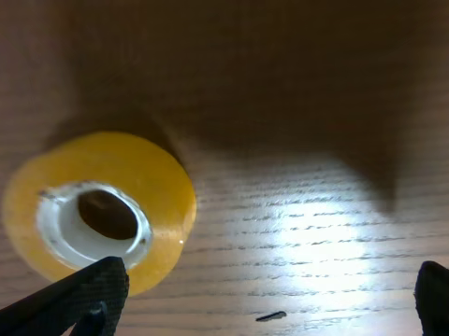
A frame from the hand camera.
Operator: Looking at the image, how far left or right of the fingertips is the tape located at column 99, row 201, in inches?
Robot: 2.4 to the left
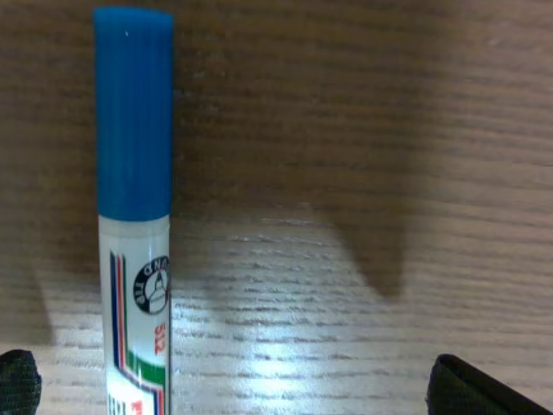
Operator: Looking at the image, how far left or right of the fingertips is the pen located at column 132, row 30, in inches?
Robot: 0.6 to the left
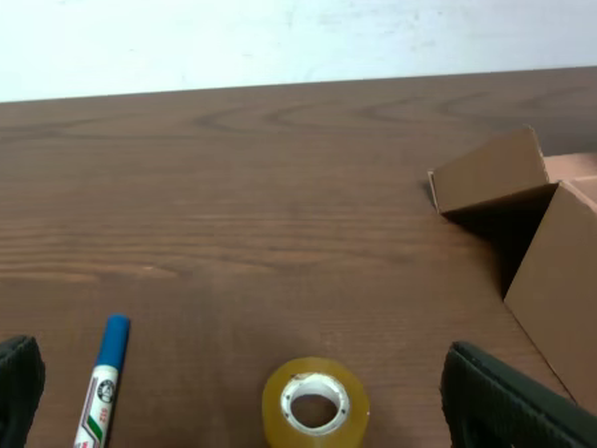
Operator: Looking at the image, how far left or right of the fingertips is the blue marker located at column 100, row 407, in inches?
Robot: 3.0 to the left
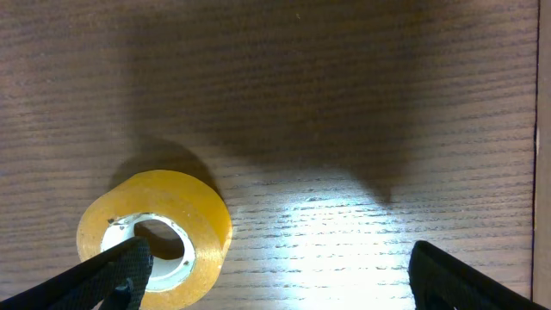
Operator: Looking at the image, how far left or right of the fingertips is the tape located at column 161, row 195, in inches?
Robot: 1.6 to the left
